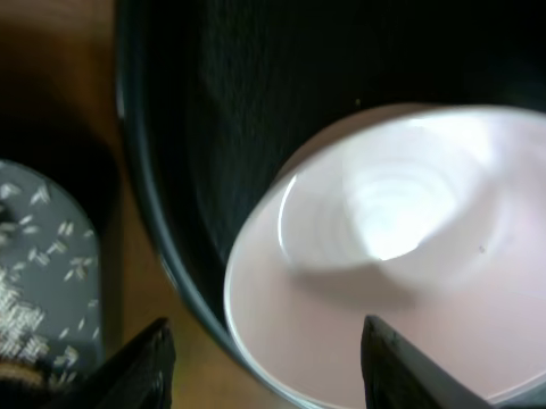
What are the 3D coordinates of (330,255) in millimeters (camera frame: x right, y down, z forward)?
(25, 22, 159)

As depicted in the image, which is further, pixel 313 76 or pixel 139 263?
pixel 139 263

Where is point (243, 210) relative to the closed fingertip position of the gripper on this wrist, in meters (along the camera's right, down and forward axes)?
(-0.010, -0.031, 0.055)

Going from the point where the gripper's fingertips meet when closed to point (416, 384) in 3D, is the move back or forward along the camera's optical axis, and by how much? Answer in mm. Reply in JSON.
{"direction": "back", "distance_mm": 34}

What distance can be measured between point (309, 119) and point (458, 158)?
56 mm

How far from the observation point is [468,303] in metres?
0.152

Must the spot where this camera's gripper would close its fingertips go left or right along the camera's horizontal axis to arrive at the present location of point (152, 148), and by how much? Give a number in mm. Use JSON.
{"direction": "left", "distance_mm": 38}

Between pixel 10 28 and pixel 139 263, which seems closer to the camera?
pixel 10 28

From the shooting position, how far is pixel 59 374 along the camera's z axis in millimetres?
208

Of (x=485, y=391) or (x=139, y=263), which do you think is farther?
(x=139, y=263)

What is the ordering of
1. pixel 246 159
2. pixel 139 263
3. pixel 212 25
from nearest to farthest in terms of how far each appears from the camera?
pixel 212 25
pixel 246 159
pixel 139 263

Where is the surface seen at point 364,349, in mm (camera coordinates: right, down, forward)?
(23, 36, 92)

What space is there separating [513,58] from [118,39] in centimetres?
12.3

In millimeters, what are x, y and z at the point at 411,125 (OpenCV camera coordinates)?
(48, -27, 127)

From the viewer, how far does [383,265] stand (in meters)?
0.161

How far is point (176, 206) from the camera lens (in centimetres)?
14.0

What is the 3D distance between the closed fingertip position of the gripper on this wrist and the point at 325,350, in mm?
69

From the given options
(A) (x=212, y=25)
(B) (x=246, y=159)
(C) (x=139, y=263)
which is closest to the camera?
(A) (x=212, y=25)

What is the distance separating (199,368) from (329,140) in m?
0.152

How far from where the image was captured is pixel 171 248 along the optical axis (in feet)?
0.456

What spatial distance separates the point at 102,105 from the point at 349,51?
0.291 feet

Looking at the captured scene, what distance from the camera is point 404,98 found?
0.417 ft

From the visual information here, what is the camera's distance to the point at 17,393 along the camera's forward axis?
8.29 inches

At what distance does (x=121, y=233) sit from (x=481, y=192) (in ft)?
0.486

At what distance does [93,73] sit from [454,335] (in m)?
0.171

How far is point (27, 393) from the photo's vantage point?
0.211m

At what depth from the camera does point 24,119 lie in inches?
5.35
